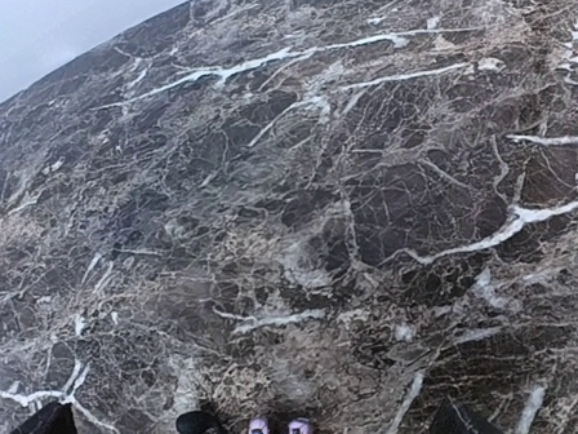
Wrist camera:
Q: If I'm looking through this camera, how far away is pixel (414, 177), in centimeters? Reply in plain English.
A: Measured from the camera, pixel (414, 177) is 22 cm away.
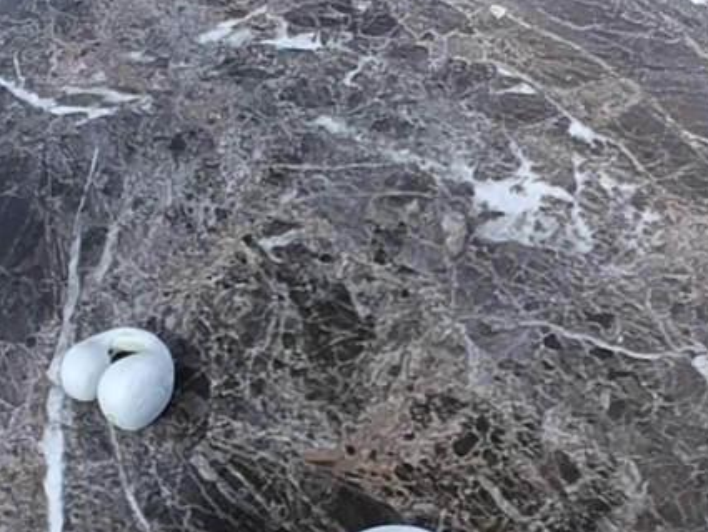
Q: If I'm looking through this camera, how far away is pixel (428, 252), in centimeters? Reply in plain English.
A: Measured from the camera, pixel (428, 252) is 14 cm away.
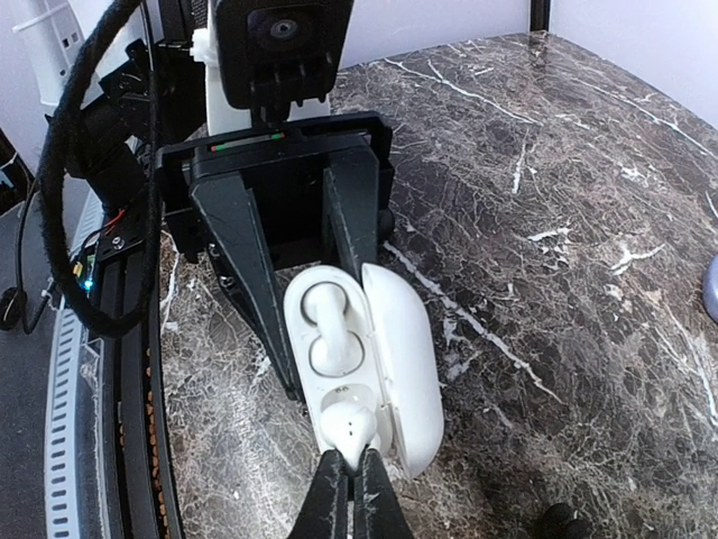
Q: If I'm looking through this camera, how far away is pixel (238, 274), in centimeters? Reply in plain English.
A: Measured from the camera, pixel (238, 274) is 12 cm away.
